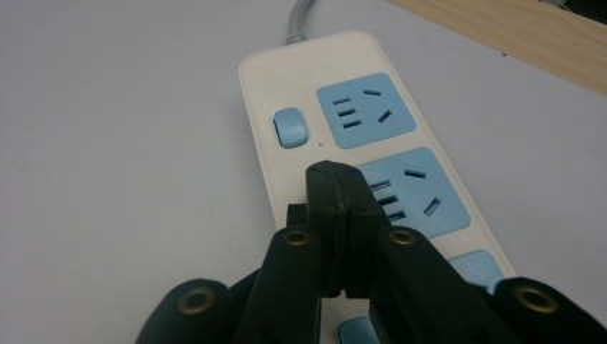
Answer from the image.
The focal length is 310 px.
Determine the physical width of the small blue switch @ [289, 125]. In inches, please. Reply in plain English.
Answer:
The estimated width of the small blue switch @ [289, 125] is 0.5 in.
